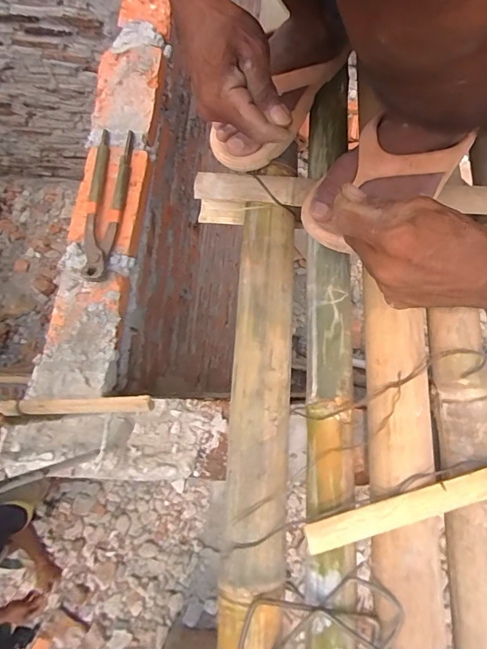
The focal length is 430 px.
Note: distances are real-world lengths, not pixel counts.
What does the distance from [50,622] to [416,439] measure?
7.960ft

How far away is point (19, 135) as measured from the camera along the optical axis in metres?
2.119

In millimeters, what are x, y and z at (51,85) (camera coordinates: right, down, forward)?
(-805, -1015, 1747)

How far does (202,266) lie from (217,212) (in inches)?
22.04

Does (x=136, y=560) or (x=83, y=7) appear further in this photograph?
(x=136, y=560)

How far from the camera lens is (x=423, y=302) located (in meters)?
0.303

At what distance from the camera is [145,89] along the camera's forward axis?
608mm

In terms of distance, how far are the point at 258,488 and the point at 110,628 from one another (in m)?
2.271

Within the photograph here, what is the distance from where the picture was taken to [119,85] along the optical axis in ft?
1.996

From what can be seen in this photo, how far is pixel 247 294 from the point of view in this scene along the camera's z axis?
476 mm

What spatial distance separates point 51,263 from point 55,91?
1.045m

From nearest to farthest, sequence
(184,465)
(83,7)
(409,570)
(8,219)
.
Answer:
(409,570) < (184,465) < (83,7) < (8,219)

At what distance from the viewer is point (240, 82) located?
1.022 feet

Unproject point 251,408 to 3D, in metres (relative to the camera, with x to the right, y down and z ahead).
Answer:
(0.011, 0.079, 0.450)

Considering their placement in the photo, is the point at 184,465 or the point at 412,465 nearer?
the point at 412,465

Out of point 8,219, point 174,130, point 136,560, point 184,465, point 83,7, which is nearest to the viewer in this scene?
point 184,465

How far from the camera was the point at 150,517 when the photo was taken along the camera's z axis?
2.296 meters

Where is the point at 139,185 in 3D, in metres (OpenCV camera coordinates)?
(-0.143, -0.199, 0.590)

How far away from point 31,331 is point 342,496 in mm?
2462

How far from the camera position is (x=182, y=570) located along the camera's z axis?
2.272 metres

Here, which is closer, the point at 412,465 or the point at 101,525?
the point at 412,465

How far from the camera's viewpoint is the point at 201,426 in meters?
0.510

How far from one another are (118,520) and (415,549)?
7.066 feet
